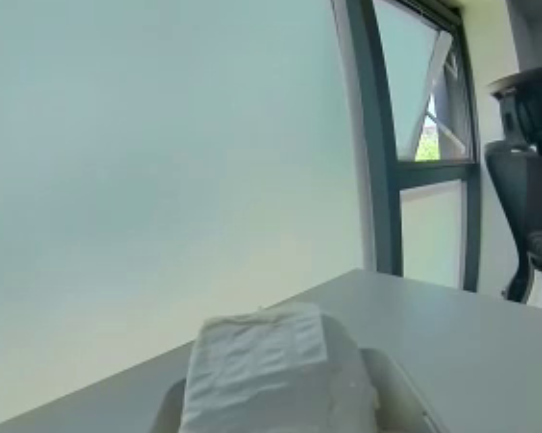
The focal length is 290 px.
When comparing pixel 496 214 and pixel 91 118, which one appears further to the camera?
pixel 496 214

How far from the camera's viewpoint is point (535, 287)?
26.73 inches

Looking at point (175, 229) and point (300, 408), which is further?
point (175, 229)

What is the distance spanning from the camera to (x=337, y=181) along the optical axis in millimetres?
960

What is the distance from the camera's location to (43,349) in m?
0.475

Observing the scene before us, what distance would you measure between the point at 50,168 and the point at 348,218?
85.5 cm

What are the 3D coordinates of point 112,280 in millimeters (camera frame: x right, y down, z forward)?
(-343, 122, 573)

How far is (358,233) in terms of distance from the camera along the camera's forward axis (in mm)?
1027

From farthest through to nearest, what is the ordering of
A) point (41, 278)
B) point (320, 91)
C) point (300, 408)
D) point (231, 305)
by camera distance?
point (320, 91) → point (231, 305) → point (41, 278) → point (300, 408)

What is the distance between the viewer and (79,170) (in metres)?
0.549

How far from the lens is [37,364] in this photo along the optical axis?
46.3 cm

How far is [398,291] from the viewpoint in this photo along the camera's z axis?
1.156 ft

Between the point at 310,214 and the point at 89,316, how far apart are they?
0.656 m

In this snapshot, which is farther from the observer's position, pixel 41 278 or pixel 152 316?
pixel 152 316

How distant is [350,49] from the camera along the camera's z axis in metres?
0.957

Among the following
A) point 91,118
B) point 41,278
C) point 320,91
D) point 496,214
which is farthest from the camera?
point 496,214

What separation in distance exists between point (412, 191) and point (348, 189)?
1.194 ft

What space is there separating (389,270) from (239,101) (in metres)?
0.727

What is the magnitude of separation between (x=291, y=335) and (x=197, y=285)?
2.094 feet

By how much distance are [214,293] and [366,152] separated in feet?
2.239

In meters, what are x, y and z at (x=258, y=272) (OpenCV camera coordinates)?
(-0.035, 0.151, 0.786)

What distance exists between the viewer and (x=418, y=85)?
1.441 m

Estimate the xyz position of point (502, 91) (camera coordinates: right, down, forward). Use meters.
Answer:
(0.568, -0.351, 0.621)
